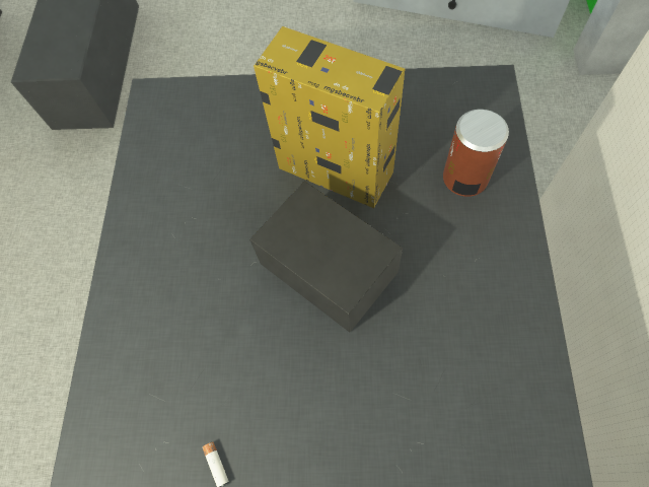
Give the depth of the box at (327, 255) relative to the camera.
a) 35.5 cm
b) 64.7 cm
b)
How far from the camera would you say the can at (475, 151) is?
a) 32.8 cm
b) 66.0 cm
b)
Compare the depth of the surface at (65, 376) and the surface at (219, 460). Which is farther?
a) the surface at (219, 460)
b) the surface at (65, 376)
b)
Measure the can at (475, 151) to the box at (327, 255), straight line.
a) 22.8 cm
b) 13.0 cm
a)
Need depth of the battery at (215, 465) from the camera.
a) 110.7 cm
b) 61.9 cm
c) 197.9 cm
b)
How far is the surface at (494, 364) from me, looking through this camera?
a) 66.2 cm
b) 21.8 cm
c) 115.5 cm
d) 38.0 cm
a)
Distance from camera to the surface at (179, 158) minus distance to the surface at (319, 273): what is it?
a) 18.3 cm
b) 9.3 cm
a)
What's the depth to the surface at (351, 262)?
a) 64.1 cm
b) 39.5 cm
a)
